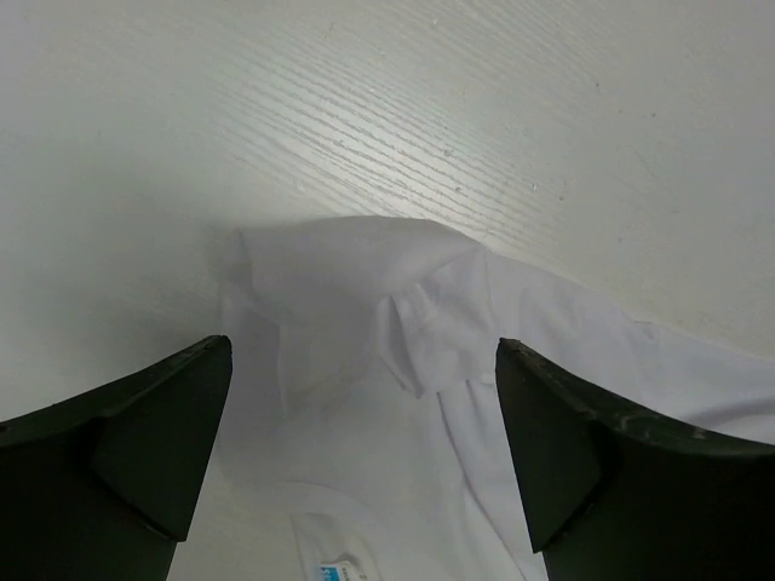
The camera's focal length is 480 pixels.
Operator: I need to know whether the white t-shirt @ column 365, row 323 is less than 6 centimeters from the hand's fingertips.
Robot: Nope.
